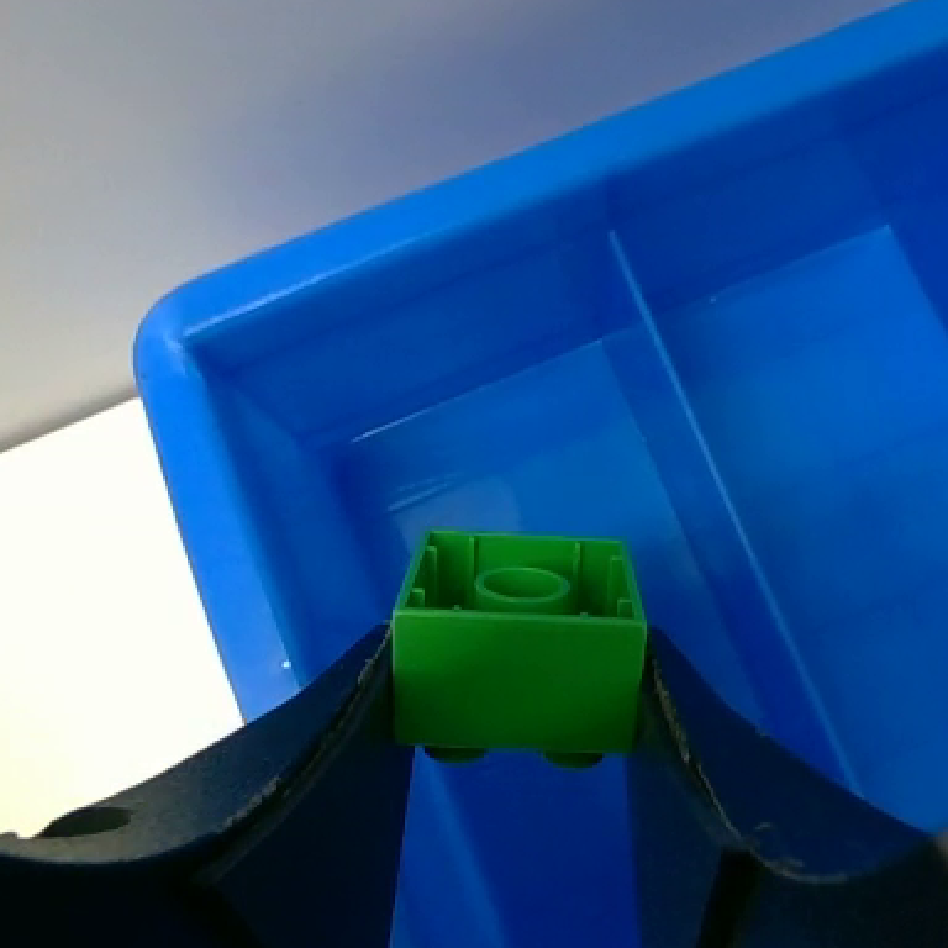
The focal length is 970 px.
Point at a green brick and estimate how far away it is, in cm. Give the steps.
Location: (519, 633)
Opposite edges: (390, 642), (646, 653)
Span in the image = √((646 - 390)² + (653 - 642)²) = 256 px
Actual span ≈ 3.2 cm
Depth = focal length · actual span / span in the image = 970 · 3.2 / 256 = 12.1 cm
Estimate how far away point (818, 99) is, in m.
0.173
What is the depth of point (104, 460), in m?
0.255
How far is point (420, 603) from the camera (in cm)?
13.3
